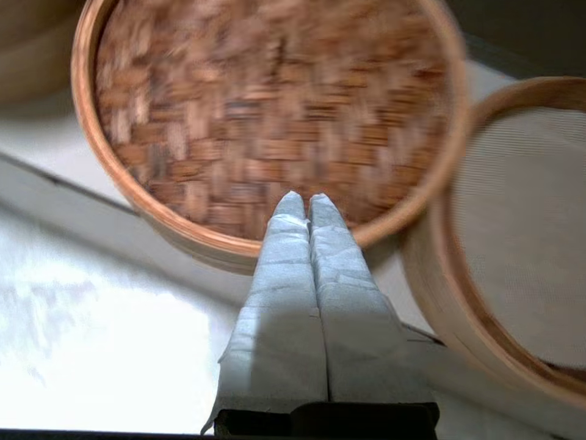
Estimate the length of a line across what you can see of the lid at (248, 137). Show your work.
Physical size: about 25.0 cm
Endpoints: (87, 137), (464, 137)
Size in the image = 464 - 87 = 377 px
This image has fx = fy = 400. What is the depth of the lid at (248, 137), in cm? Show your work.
Distance = focal length * physical size / size in the image = 400 * 25.0 / 377 = 26.5 cm
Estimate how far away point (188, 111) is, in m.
0.274
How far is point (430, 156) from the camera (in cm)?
27.4
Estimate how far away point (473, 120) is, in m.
0.325
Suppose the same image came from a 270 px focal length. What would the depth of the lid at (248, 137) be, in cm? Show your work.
Distance = focal length * physical size / size in the image = 270 * 25.0 / 377 = 17.9 cm
